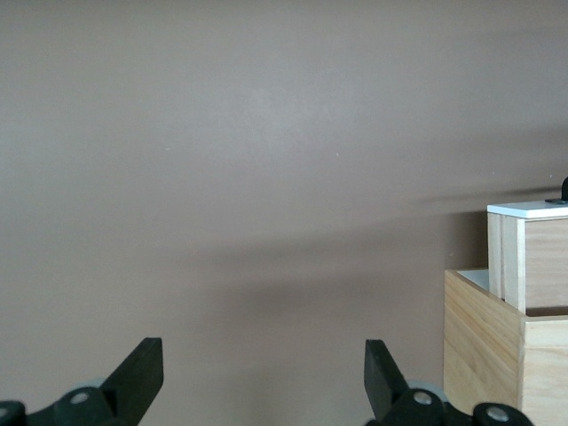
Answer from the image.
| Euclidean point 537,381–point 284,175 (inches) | 17 |
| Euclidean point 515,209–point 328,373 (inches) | 16 |
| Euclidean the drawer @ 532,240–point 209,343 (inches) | 20 |
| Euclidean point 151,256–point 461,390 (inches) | 22 |
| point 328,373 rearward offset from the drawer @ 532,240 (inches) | 8 |
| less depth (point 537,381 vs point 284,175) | point 537,381 |
